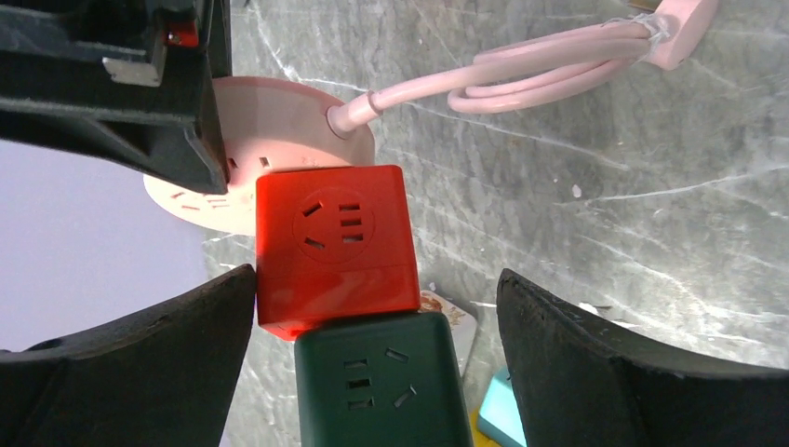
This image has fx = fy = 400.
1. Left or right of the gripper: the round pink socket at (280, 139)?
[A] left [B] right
[A] left
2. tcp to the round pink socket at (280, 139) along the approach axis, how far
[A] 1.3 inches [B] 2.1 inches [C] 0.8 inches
[A] 1.3 inches
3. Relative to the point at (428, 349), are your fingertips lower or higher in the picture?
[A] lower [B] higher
[B] higher
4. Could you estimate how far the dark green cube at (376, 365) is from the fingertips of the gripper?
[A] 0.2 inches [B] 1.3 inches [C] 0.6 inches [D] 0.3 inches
[B] 1.3 inches
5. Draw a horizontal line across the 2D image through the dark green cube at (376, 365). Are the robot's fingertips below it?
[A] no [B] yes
[A] no
